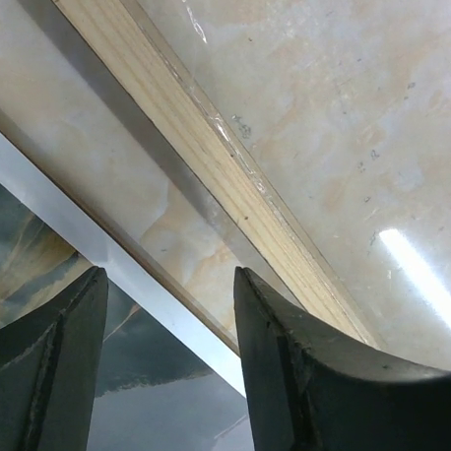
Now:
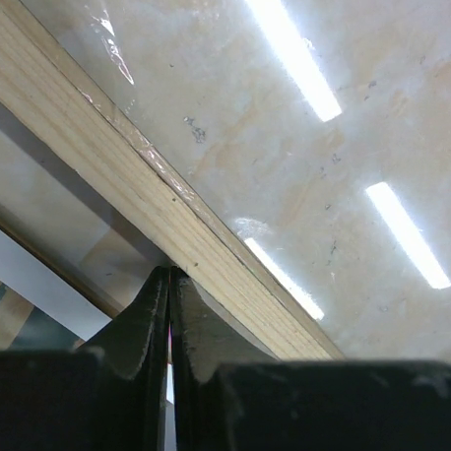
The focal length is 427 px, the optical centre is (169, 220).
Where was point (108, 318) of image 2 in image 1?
[165, 290]
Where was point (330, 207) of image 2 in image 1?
[370, 199]
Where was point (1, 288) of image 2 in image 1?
[75, 254]
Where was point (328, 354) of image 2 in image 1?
[367, 341]
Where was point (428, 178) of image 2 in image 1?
out of view
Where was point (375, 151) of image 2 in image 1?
[415, 148]
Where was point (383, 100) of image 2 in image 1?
[423, 100]
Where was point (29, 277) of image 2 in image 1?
[98, 246]
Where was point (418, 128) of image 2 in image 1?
out of view
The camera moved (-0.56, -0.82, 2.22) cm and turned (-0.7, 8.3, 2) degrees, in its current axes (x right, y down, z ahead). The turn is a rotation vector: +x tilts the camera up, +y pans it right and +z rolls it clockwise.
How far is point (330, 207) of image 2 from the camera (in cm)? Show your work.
In image 1: (370, 199)
Lens distortion: small
With the camera's turn undone = (370, 199) rotated by (0.7, -8.3, -2) degrees = (298, 189)
Parallax in x = 298 − 330 = -32 px
Pixels from centre = 298 − 169 = 129 px
Depth = (focal length × move right − pixels from centre × move ahead) ÷ parallax = (427 × (-0.56) − 129 × 2.22) ÷ (-32) = (-239.12 − 286.38) ÷ (-32) = -525.5 ÷ (-32) = 16.4 cm
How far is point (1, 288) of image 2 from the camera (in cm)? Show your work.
In image 1: (75, 254)
Lens distortion: small
With the camera's turn undone = (75, 254) rotated by (0.7, -8.3, -2) degrees = (9, 255)
Parallax in y = 255 − 288 = -33 px
Pixels from centre = 255 − 220 = 35 px
Depth = (focal length × move down − pixels from centre × move ahead) ÷ parallax = (427 × (-0.82) − 35 × 2.22) ÷ (-33) = (-350.14 − 77.7) ÷ (-33) = -427.84 ÷ (-33) = 13.0 cm
